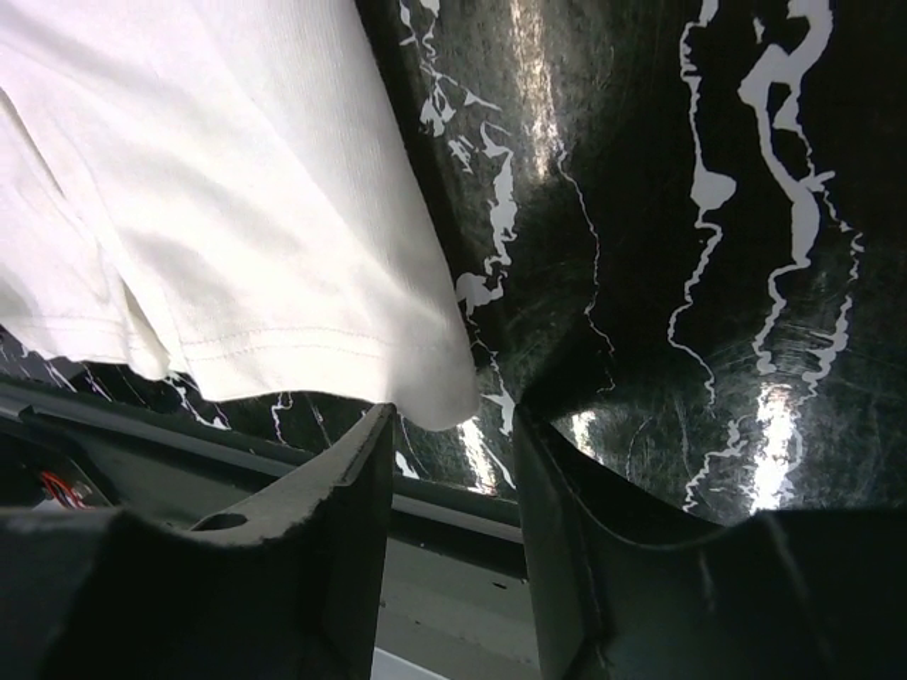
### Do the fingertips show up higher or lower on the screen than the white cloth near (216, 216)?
lower

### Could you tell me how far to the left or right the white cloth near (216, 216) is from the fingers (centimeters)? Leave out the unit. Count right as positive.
-6.2

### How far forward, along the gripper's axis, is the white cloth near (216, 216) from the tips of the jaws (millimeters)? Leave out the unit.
39

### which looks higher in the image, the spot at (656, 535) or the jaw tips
the jaw tips

